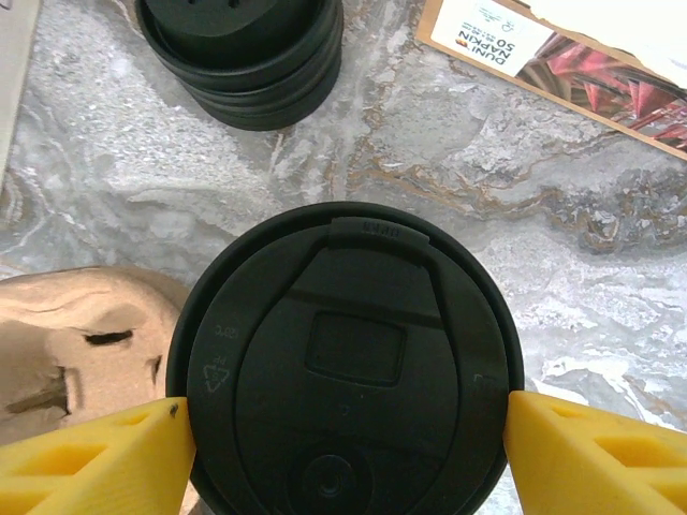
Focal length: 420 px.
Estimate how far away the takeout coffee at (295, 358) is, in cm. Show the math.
Physical span: about 7.9 cm
Edges: (169, 358), (521, 358)
Span in pixels = 521 - 169 = 352 px
Distance from the camera = focal length * physical span / span in pixels = 420 * 7.9 / 352 = 9.4 cm
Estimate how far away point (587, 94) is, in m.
0.210
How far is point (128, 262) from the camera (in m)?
0.226
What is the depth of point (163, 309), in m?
0.153
